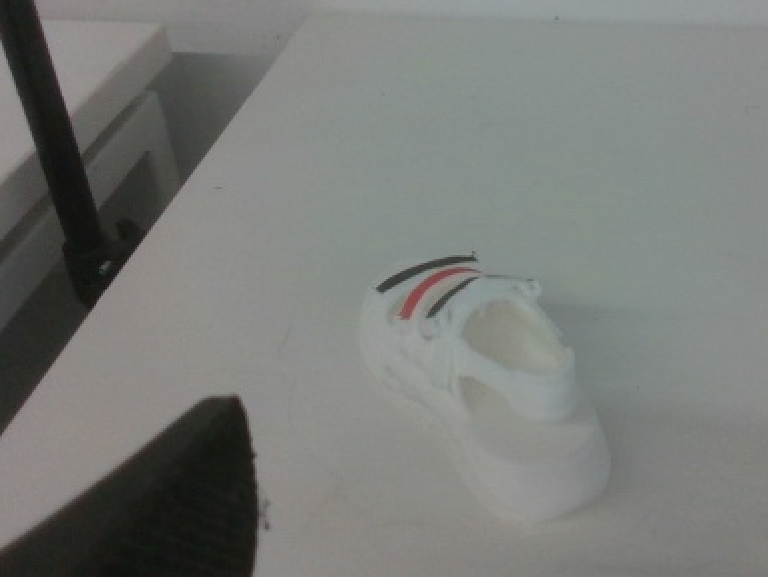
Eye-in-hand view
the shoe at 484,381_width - 5 centimetres
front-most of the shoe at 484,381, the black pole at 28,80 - the shoe
